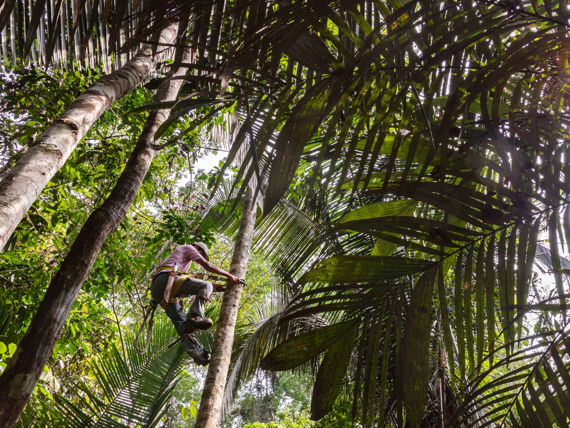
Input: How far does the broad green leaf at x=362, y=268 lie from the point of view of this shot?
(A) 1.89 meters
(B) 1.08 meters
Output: A
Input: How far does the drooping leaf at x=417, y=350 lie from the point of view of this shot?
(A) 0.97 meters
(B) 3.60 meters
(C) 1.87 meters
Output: C
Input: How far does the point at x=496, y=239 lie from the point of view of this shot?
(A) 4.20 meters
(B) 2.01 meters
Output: B
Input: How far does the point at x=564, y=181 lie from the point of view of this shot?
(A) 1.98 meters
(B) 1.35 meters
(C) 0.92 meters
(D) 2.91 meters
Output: A
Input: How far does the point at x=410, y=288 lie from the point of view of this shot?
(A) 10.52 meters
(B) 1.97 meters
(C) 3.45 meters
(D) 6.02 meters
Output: B
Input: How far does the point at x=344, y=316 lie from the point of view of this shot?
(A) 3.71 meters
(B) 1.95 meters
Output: B
